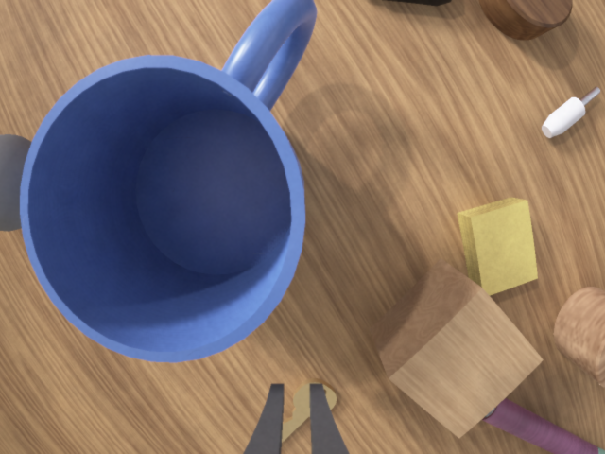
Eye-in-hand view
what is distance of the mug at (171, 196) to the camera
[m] Roughly 0.160m.
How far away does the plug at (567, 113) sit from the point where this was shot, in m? Depth: 0.148m.
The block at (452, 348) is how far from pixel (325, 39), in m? Around 0.129m, point to point.
